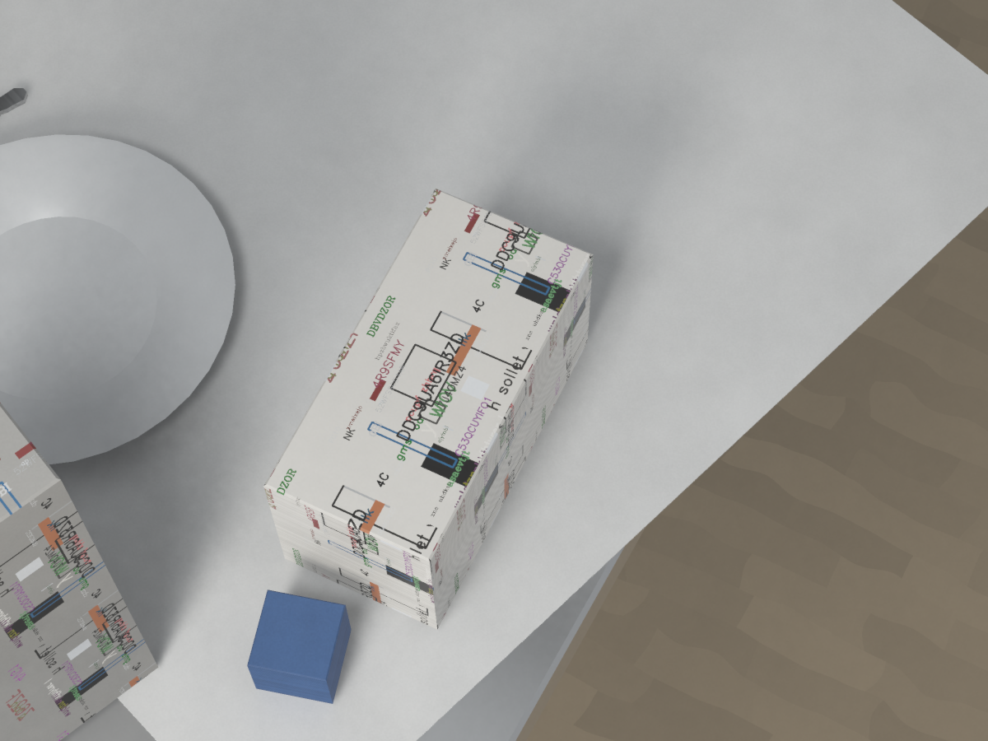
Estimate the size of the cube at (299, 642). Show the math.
True size ≈ 3.7 cm
Endpoints: (289, 695), (309, 598)
Apparent size = √((309 − 289)² + (695 − 598)²) = 99 px
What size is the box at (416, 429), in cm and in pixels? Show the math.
True size ≈ 14.6 cm
Endpoints: (337, 582), (523, 226)
Apparent size = √((523 − 337)² + (582 − 226)²) = 402 px
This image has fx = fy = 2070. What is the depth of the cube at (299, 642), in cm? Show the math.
Distance = focal length × true size ÷ apparent size = 2070 × 3.7 ÷ 99 = 77.4 cm
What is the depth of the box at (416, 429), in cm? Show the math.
Distance = focal length × true size ÷ apparent size = 2070 × 14.6 ÷ 402 = 75.2 cm
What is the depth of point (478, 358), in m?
0.723
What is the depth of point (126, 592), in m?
0.763
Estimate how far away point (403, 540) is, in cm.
69.4
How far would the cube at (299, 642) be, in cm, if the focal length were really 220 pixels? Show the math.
Distance = focal length × true size ÷ apparent size = 220 × 3.7 ÷ 99 = 8.2 cm
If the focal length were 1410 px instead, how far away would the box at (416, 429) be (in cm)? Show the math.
Distance = focal length × true size ÷ apparent size = 1410 × 14.6 ÷ 402 = 51.2 cm
